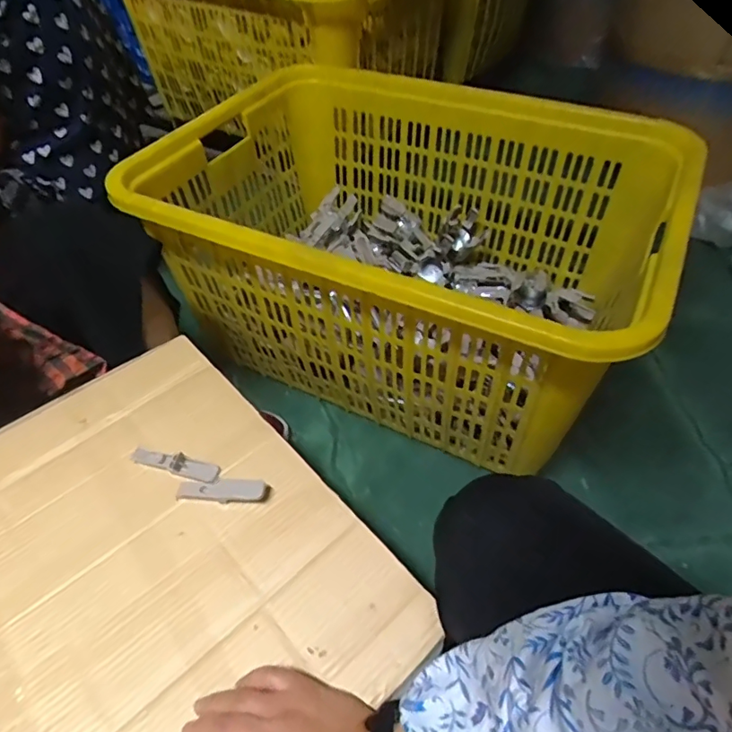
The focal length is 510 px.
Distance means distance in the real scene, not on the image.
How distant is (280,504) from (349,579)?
106 millimetres

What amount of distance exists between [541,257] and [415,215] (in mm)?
301

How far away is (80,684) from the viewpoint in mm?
430

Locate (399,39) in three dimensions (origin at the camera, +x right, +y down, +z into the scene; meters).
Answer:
(0.086, -0.839, 1.300)

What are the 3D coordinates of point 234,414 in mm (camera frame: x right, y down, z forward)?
(-158, 59, 610)

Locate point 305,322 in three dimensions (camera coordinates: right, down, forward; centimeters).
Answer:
(-9.4, -6.8, 78.9)

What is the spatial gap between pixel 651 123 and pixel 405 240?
0.51 m

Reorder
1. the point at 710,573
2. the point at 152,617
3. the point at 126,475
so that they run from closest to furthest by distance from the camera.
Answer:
the point at 152,617
the point at 126,475
the point at 710,573

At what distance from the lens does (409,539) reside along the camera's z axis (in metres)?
0.78

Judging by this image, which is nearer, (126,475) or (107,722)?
(107,722)

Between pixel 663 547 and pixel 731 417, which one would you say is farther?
pixel 731 417

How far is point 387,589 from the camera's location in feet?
1.55

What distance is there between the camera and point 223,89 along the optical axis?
136.3 centimetres

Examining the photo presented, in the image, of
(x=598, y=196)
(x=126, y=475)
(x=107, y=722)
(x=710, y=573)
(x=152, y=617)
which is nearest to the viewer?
(x=107, y=722)

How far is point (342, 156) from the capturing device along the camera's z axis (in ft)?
3.92

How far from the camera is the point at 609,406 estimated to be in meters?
0.96

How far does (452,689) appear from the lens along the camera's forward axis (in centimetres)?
34.7

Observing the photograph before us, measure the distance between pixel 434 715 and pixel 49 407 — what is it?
0.56 m

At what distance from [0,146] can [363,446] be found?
858mm

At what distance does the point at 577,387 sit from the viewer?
60.3 centimetres

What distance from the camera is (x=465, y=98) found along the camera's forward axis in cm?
97.0

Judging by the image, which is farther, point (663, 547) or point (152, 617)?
point (663, 547)

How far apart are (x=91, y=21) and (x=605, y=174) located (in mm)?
1010
